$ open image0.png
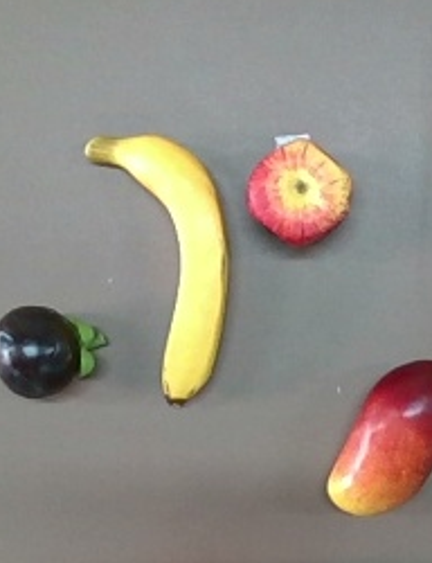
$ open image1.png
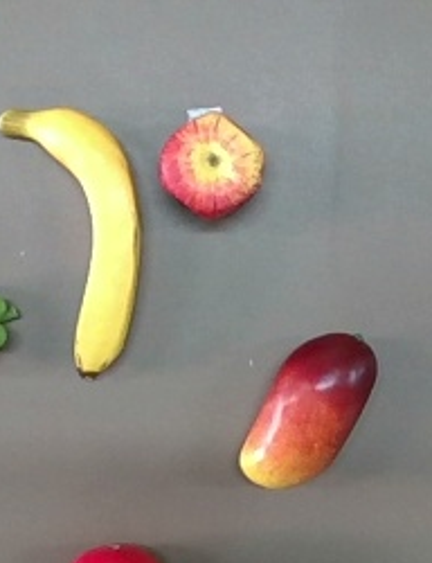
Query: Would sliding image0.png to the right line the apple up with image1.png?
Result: no
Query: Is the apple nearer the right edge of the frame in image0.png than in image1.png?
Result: yes
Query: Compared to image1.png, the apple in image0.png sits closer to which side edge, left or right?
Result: right
